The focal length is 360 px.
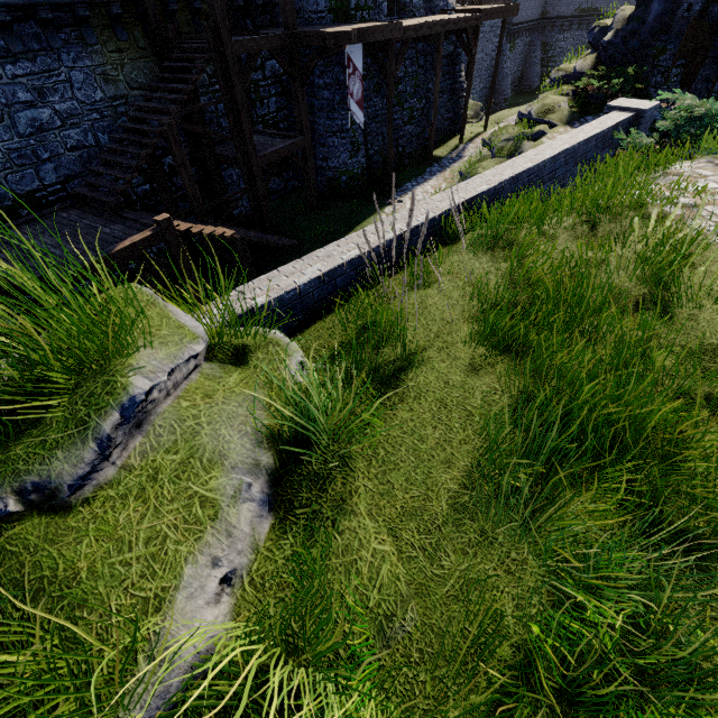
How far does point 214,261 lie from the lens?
509 inches

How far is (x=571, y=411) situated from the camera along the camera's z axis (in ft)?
8.61

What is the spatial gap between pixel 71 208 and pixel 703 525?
1390 cm

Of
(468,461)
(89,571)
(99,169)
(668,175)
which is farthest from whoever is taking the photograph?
(99,169)

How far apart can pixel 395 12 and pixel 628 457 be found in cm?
2424

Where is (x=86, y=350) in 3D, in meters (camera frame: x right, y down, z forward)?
(-1.76, -0.05, 2.33)

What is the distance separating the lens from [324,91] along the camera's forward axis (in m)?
15.4

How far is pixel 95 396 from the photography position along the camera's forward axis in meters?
1.94

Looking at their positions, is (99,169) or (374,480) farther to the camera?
(99,169)

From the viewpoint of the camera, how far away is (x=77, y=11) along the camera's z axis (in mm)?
9836

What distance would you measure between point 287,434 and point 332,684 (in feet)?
4.72

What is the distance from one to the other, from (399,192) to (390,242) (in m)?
14.0

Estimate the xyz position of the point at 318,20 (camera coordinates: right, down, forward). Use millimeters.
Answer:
(-1706, -14096, 14961)

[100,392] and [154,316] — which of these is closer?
[100,392]

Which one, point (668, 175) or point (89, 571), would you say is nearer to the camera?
point (89, 571)

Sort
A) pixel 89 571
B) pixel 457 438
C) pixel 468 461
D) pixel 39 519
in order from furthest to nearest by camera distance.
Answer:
pixel 457 438 > pixel 468 461 > pixel 39 519 > pixel 89 571

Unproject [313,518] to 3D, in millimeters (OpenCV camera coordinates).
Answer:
(-280, 985, 2211)

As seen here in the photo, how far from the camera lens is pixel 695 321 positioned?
3420 millimetres

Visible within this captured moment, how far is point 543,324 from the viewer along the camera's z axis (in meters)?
3.17

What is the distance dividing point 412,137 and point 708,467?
22.5m

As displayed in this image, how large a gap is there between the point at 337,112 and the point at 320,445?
57.1 feet

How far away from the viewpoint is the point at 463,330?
11.7ft

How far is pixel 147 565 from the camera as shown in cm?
171
